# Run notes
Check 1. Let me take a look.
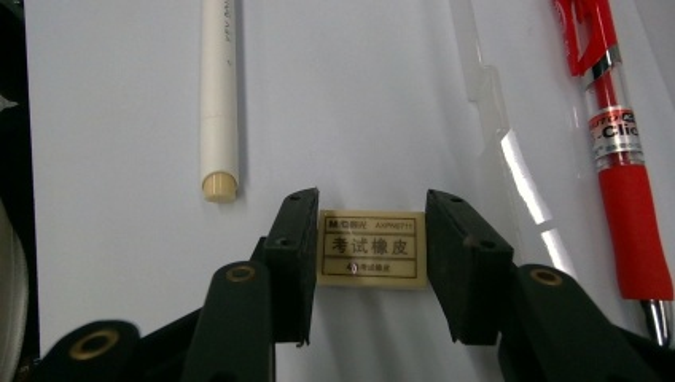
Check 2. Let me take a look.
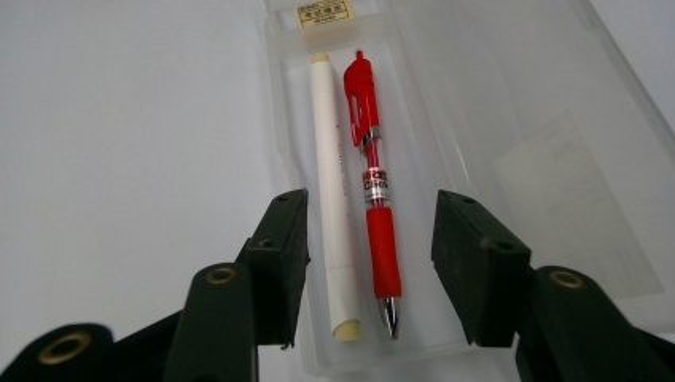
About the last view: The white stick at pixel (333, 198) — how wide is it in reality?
1.2 centimeters.
